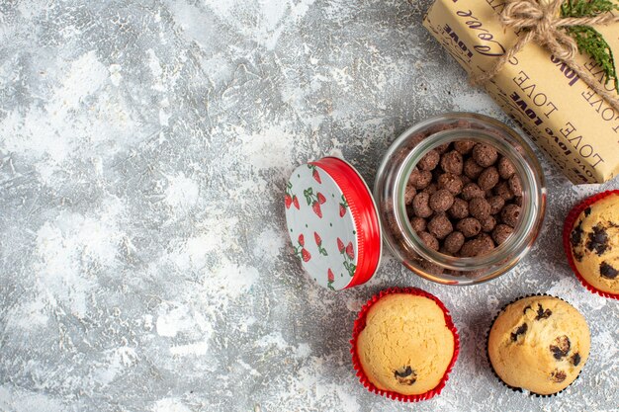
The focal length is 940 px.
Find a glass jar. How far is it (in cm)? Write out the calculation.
Pixel: (397, 207)
Edges: (455, 113), (459, 283)
Size in pixels = sqrt((459 - 455)**2 + (283 - 113)**2) = 170 px
Physical size ~ 9.3 cm
Depth = focal length * physical size / size in pixels = 940 * 9.3 / 170 = 51.4 cm
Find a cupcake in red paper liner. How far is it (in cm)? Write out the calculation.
Pixel: (404, 345)
Edges: (399, 288), (408, 401)
Size in pixels = sqrt((408 - 399)**2 + (401 - 288)**2) = 113 px
Physical size ~ 6.3 cm
Depth = focal length * physical size / size in pixels = 940 * 6.3 / 113 = 52.4 cm
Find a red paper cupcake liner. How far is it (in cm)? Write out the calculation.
Pixel: (362, 326)
Edges: (388, 288), (415, 401)
Size in pixels = sqrt((415 - 388)**2 + (401 - 288)**2) = 116 px
Physical size ~ 6.6 cm
Depth = focal length * physical size / size in pixels = 940 * 6.6 / 116 = 53.5 cm
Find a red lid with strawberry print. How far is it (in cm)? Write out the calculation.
Pixel: (333, 223)
Edges: (315, 161), (351, 286)
Size in pixels = sqrt((351 - 315)**2 + (286 - 161)**2) = 130 px
Physical size ~ 7.1 cm
Depth = focal length * physical size / size in pixels = 940 * 7.1 / 130 = 51.3 cm
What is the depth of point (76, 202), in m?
0.570
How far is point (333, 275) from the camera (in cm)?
52.8
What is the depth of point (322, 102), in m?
0.563
